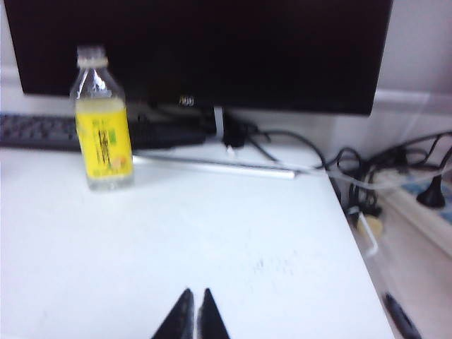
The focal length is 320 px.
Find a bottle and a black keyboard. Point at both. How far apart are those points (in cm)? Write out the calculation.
Bottle: at (97, 95), depth ≈ 35.4 cm
Black keyboard: at (43, 132), depth ≈ 52.5 cm
Gap across the image ≈ 16.0 cm
Depth gap = 52.5 - 35.4 = 17.1 cm
Distance = √(gap across the image² + depth gap²) = √(16.0² + 17.1²) = 23.4 cm
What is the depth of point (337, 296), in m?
0.264
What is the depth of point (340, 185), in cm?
51.3
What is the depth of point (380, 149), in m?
0.599
